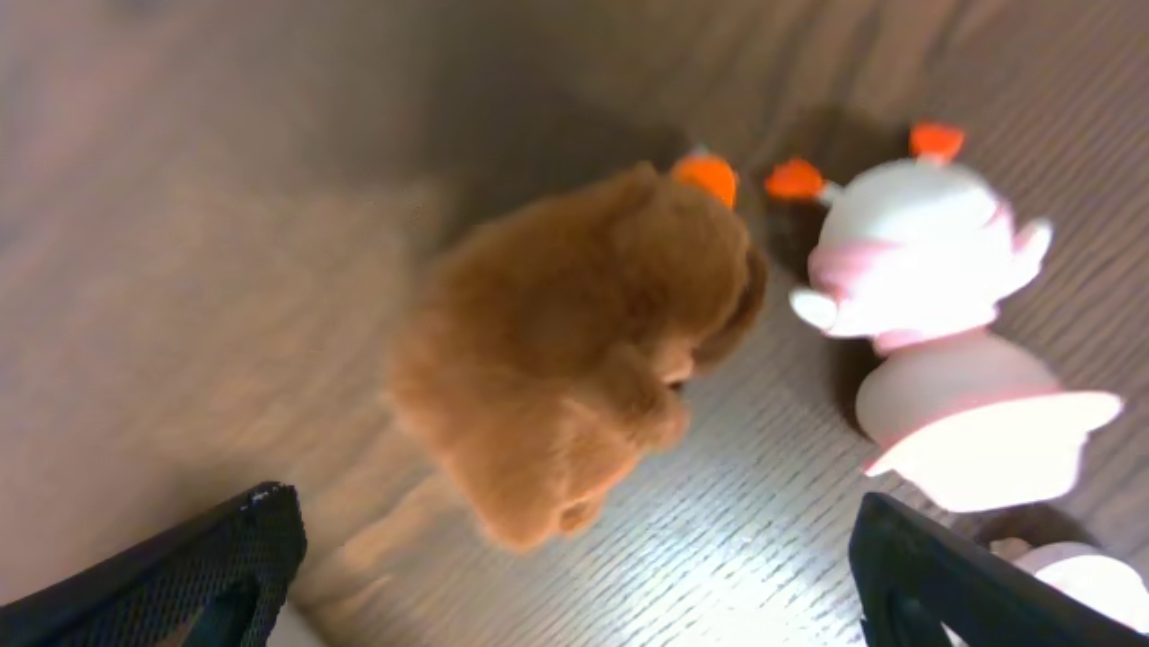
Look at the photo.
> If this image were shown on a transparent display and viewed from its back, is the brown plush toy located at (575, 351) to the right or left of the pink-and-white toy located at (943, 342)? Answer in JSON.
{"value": "right"}
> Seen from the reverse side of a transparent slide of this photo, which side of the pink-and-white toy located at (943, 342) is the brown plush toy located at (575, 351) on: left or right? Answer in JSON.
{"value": "right"}
